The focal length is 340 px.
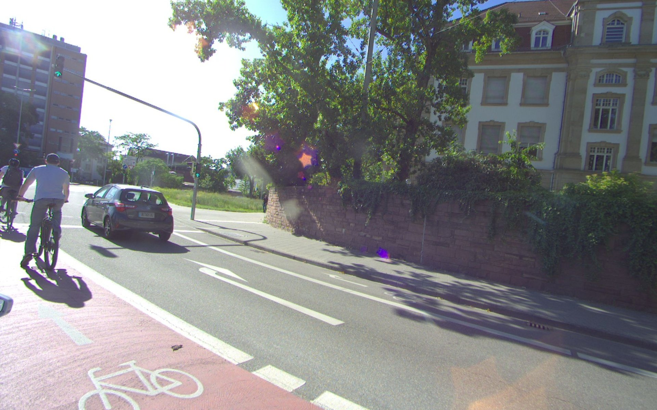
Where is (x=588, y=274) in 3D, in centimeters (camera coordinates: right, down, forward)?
(644, 145, 841)

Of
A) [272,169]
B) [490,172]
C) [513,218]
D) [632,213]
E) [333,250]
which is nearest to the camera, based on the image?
[632,213]

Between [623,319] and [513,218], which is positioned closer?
[623,319]

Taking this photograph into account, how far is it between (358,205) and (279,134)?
21.7 ft

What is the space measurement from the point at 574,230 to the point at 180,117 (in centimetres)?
1768

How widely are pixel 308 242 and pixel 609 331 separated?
1009cm

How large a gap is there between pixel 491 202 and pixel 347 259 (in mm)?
4634

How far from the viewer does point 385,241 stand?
12.3 meters

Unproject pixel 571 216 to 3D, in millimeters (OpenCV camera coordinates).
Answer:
(6142, 52, 8569)

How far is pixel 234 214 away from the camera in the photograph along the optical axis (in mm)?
27550

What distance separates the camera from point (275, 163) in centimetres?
1870

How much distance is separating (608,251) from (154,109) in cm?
1851

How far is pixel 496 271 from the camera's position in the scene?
9.72m

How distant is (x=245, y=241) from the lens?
12.5 m

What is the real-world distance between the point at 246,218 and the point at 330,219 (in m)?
11.5

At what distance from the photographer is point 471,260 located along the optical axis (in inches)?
400

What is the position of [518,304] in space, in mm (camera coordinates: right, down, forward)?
(4162, 1909, 7442)

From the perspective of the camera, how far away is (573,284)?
8.63 metres

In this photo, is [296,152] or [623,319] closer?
[623,319]

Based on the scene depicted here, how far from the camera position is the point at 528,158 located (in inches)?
447

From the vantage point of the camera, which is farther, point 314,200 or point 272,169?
point 272,169

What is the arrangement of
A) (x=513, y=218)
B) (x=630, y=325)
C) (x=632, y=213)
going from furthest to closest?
(x=513, y=218) → (x=632, y=213) → (x=630, y=325)

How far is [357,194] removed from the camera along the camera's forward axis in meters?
13.3
